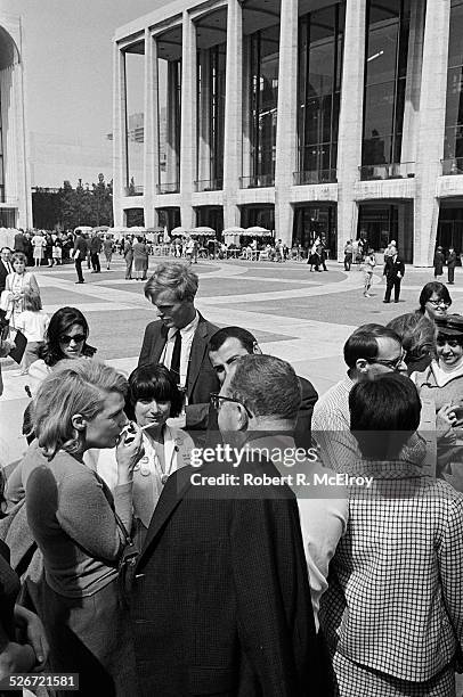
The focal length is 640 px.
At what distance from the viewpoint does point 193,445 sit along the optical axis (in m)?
2.94

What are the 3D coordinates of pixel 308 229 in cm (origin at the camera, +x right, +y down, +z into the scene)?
(585, -906, 4881)

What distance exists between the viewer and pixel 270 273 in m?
30.7

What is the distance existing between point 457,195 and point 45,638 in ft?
118

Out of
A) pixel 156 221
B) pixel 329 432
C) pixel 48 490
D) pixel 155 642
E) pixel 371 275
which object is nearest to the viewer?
pixel 155 642

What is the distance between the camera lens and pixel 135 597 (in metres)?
1.95

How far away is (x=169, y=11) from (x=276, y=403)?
190ft

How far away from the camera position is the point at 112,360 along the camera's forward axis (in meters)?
10.3

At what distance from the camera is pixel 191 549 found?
5.97ft

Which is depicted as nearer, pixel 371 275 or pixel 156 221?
pixel 371 275

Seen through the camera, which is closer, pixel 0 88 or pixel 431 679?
pixel 431 679

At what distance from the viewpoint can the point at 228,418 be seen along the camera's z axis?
2092 millimetres

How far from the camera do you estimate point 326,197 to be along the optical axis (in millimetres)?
41719

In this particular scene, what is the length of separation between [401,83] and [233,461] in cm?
4711

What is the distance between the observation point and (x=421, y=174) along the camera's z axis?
118ft

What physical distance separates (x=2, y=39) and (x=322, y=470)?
7181 cm

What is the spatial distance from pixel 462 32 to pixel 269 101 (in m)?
18.1

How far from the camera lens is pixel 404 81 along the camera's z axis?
43500 millimetres

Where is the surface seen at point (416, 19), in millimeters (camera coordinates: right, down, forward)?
(11873, -21079, 41125)

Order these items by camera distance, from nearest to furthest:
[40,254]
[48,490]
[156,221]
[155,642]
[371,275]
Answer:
[155,642]
[48,490]
[371,275]
[40,254]
[156,221]

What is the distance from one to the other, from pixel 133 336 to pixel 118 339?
1.61 ft

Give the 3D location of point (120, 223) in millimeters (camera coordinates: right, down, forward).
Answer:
(-11086, -12451, 64000)

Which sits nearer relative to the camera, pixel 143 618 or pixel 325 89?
pixel 143 618
